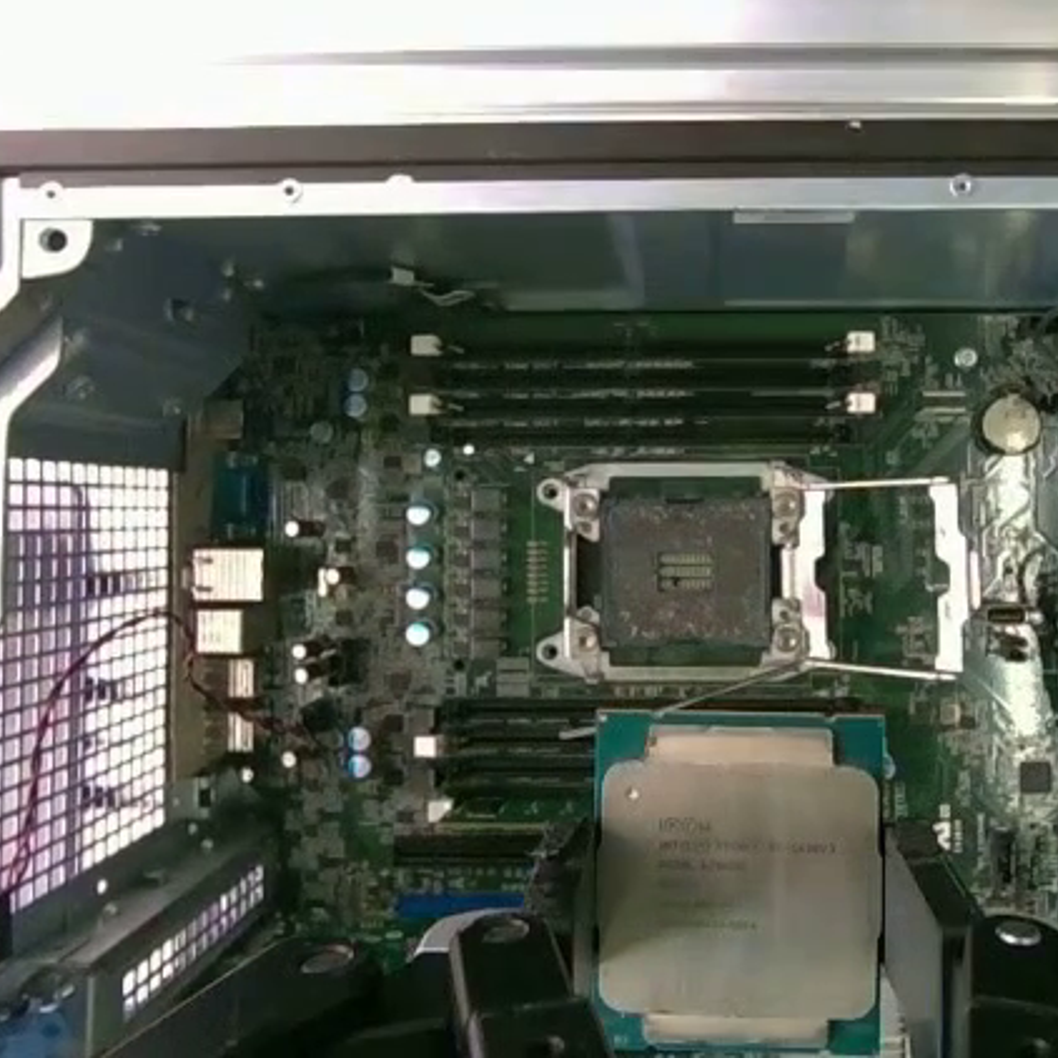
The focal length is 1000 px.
Camera distance of the motherboard? I need it in millimetres.
Answer: 348 millimeters
Tell me the width of the cpu socket seen at <693, 557> in the real world. I need it in millimetres.
Answer: 86 millimeters
Estimate the distance between the camera and the cpu socket seen at <693, 557>. I need it in millimetres.
Answer: 345 millimeters
